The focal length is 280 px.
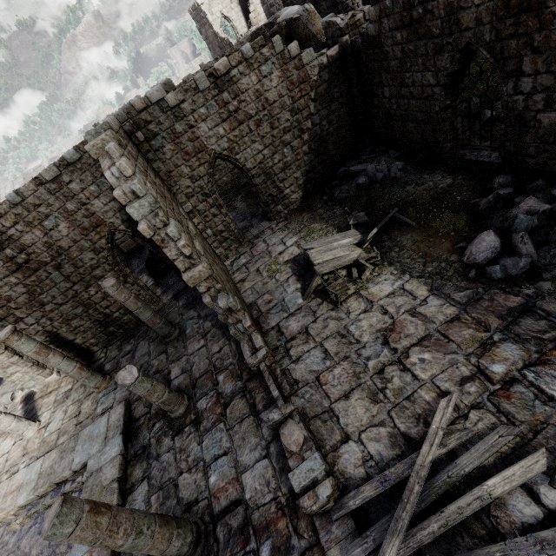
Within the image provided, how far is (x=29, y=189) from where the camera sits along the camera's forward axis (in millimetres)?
9773

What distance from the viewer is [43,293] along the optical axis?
11516 mm

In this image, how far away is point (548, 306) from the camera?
5965mm

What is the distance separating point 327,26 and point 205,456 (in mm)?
15505

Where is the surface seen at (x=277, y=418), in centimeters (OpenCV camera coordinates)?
(-1, 309, 613)

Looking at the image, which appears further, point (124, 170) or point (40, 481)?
point (40, 481)

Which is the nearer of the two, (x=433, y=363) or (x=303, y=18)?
(x=433, y=363)

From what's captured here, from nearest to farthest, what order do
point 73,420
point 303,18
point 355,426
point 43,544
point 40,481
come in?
point 355,426 < point 43,544 < point 40,481 < point 73,420 < point 303,18

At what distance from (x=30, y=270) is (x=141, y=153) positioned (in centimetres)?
652

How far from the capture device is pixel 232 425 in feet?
24.5

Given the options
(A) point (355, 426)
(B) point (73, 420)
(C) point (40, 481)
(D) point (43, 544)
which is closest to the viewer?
(A) point (355, 426)

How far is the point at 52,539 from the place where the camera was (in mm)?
3887

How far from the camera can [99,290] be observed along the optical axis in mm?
12320

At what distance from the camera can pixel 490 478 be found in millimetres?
4559

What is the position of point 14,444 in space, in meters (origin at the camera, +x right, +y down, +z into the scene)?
(-10.73, 6.77, 11.31)

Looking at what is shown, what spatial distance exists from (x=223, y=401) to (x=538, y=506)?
678 centimetres

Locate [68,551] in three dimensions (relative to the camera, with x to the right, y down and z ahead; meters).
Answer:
(-5.63, 7.33, 7.46)

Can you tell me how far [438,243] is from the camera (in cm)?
838

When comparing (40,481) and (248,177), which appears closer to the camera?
(40,481)

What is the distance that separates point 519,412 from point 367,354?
298 centimetres

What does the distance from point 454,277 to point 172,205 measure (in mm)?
8845

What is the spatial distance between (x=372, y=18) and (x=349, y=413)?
12183mm

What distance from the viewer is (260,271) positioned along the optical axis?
1171 centimetres
